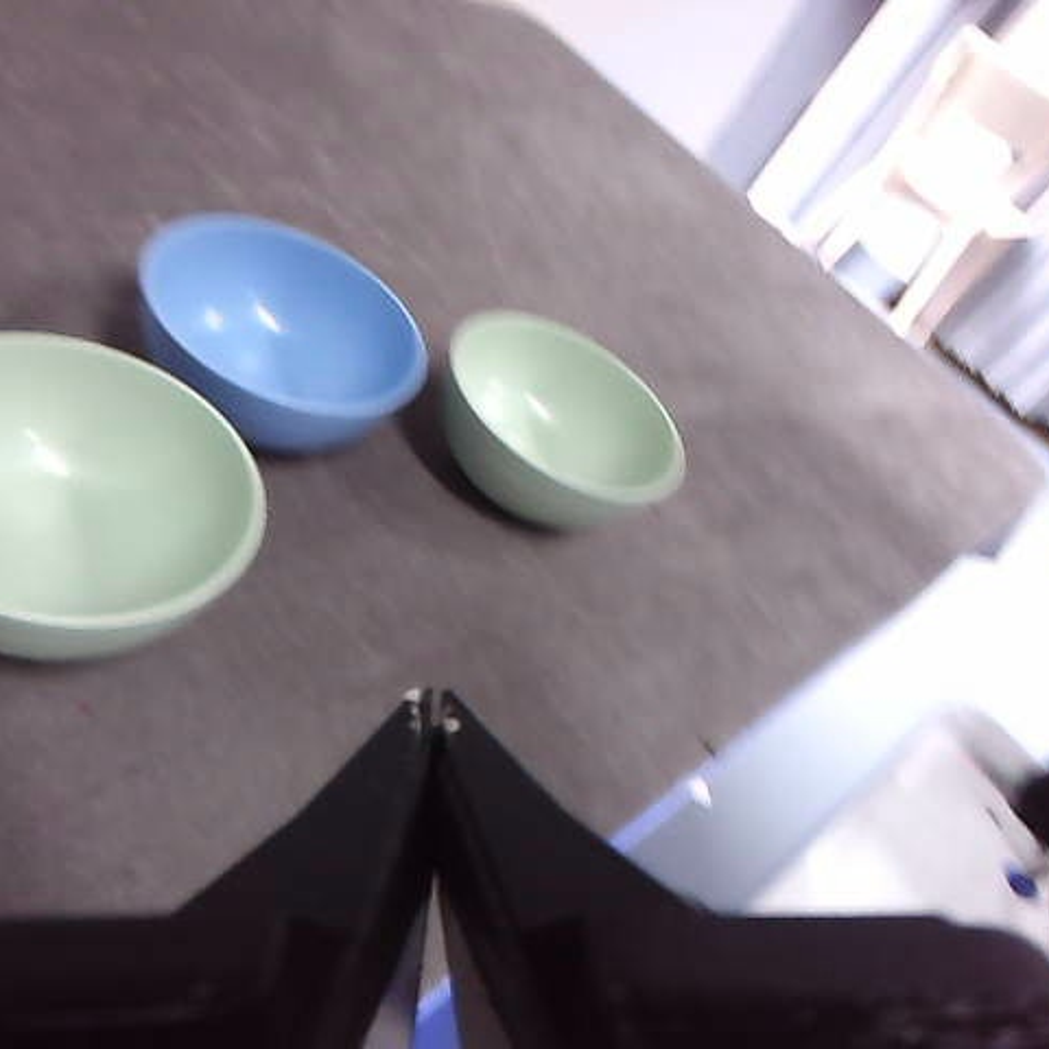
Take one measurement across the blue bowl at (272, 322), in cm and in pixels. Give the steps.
Actual size ≈ 13.5 cm
Edges: (162, 230), (382, 418)
Size in the image = √((382 − 162)² + (418 − 230)²) = 289 px
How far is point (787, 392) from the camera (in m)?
0.776
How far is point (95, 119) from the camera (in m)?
0.612
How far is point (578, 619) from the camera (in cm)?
49.4
